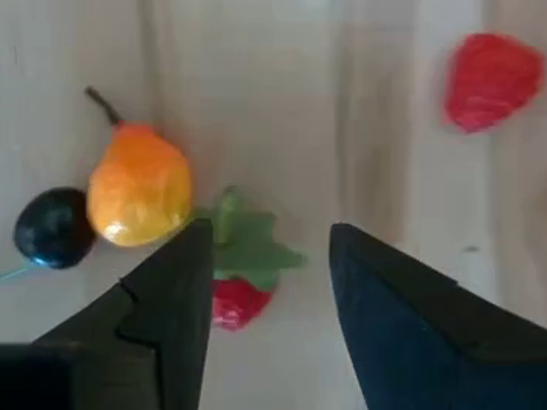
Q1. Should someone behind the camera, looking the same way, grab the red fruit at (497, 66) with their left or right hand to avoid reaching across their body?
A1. right

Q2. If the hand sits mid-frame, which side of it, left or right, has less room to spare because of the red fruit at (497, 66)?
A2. right

